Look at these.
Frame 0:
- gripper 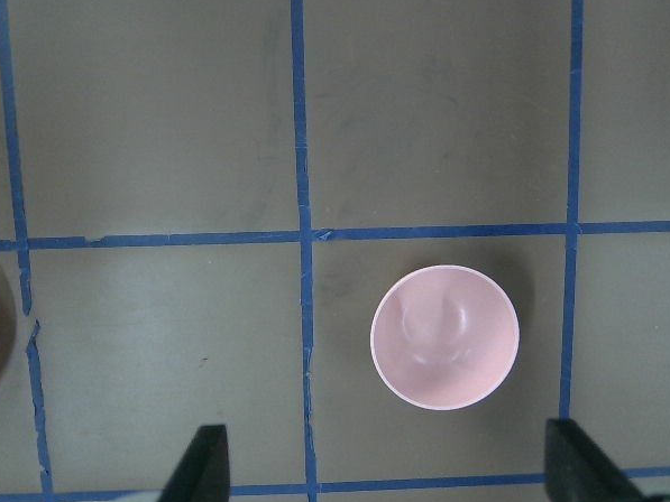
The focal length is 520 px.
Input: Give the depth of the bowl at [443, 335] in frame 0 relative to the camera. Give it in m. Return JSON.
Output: {"estimate_m": 0.467}
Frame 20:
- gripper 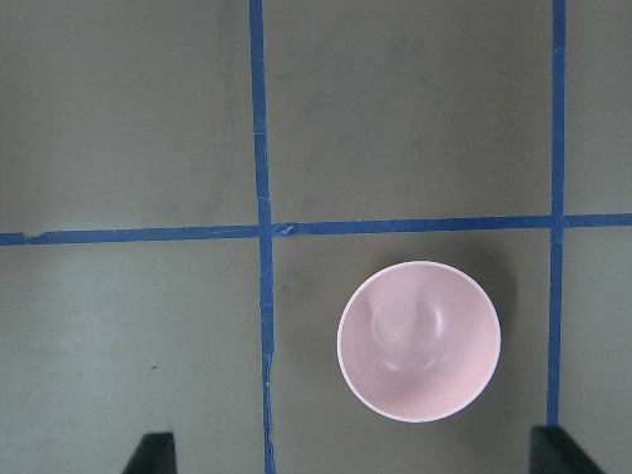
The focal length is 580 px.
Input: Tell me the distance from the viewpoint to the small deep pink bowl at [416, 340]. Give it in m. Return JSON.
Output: {"estimate_m": 0.476}
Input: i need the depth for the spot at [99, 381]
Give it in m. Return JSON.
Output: {"estimate_m": 0.467}
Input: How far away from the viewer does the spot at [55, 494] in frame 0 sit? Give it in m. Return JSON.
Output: {"estimate_m": 0.482}
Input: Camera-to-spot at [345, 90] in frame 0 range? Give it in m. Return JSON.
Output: {"estimate_m": 0.435}
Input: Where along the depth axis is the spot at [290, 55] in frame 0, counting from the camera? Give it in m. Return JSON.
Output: {"estimate_m": 0.431}
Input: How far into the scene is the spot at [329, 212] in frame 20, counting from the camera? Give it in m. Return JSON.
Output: {"estimate_m": 0.462}
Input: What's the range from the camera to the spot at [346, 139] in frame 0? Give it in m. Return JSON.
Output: {"estimate_m": 0.442}
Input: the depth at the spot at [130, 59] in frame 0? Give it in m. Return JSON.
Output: {"estimate_m": 0.429}
